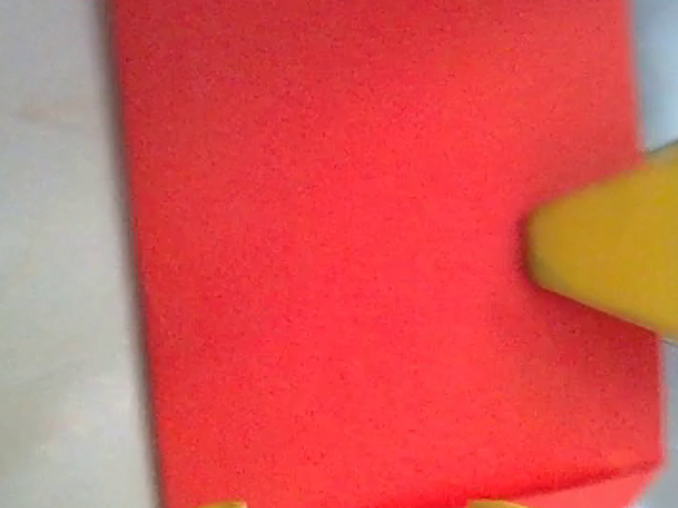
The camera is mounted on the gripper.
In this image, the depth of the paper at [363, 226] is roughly 13.2 centimetres.
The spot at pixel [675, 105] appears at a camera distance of 23.2 centimetres.
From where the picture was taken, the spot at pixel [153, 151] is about 10.8 centimetres away.
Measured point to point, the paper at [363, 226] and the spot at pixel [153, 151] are 4.1 centimetres apart.
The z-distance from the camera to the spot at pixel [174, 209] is 11.1 centimetres.
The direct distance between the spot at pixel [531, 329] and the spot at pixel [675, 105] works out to 11.9 centimetres.
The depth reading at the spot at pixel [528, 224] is 15.0 centimetres.
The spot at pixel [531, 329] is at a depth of 15.4 centimetres.
